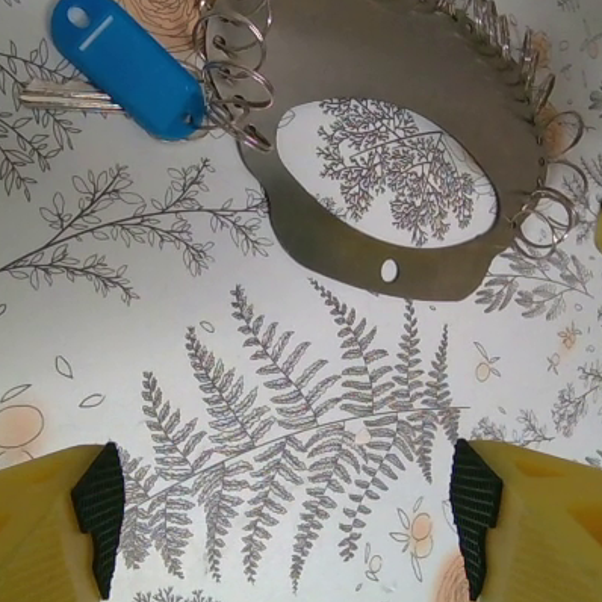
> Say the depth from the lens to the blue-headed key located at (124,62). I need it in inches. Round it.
Approximately 6 in.
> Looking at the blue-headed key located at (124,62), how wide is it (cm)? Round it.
Approximately 2 cm.
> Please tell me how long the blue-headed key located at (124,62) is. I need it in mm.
Approximately 50 mm.
